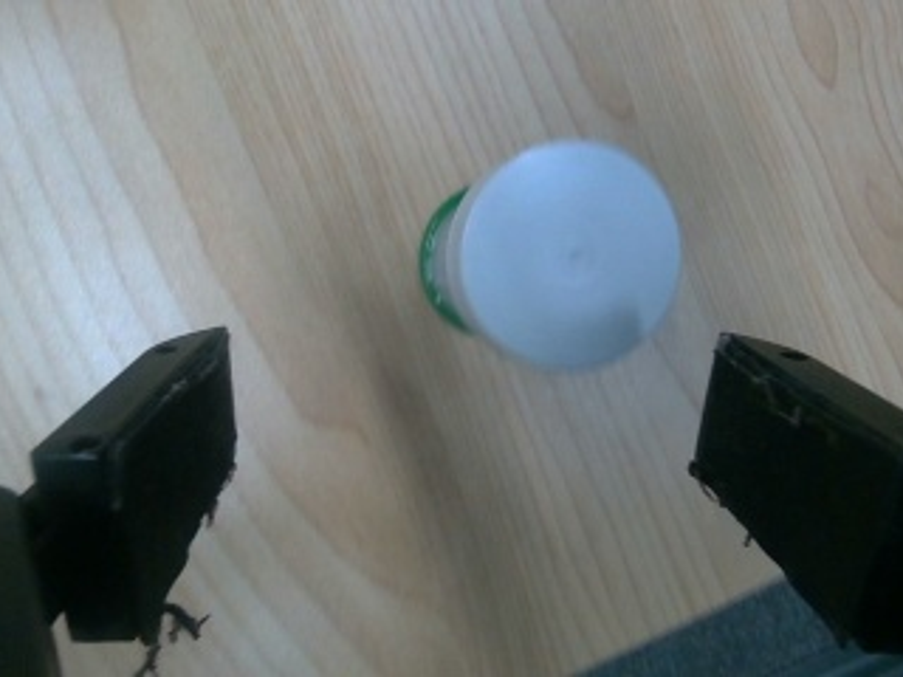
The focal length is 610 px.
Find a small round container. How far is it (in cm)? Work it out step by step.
Pixel: (548, 252)
Edge pixels: (499, 170), (616, 360)
Size in pixels = sqrt((616 - 499)^2 + (360 - 170)^2) = 223 px
Real size ≈ 3.8 cm
Distance from the camera = focal length * real size / size in pixels = 610 * 3.8 / 223 = 10.4 cm
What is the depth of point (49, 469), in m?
0.063
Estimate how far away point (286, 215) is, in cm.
15.0
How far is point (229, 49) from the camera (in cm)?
14.4
